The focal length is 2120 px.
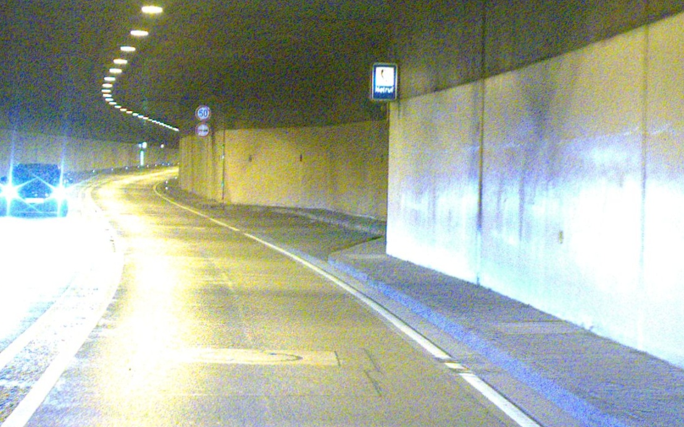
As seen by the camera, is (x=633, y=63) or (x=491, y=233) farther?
(x=491, y=233)

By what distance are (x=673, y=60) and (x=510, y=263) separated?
9.55 metres

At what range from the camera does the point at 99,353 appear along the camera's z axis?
1701cm

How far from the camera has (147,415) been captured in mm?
12918

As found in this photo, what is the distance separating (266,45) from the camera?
6283 cm

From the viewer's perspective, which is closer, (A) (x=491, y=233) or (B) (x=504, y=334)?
(B) (x=504, y=334)

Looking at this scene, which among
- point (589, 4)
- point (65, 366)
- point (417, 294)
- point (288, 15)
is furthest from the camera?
point (288, 15)

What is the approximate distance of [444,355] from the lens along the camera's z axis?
692 inches

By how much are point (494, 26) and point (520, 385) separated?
12.5m

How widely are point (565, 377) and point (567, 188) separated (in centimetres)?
693

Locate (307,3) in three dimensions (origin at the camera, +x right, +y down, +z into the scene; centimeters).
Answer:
(-74, -447, 4534)

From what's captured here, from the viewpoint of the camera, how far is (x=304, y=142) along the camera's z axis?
6953cm

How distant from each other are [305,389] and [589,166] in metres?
6.37

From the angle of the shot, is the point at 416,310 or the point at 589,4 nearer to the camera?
the point at 589,4

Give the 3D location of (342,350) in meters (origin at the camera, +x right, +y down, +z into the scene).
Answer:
(0.00, 1.14, 17.74)

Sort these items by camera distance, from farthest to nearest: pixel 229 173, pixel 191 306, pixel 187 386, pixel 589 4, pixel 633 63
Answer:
1. pixel 229 173
2. pixel 191 306
3. pixel 589 4
4. pixel 633 63
5. pixel 187 386

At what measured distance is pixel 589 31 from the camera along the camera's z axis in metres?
20.4

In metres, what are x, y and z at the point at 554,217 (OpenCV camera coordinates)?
(2.24, 0.04, 22.34)

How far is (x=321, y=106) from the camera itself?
68056 mm

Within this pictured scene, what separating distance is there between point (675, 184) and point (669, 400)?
141 inches

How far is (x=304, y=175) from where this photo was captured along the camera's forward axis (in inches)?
2740

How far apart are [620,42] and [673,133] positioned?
7.72 ft

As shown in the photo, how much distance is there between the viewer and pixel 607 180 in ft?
63.4
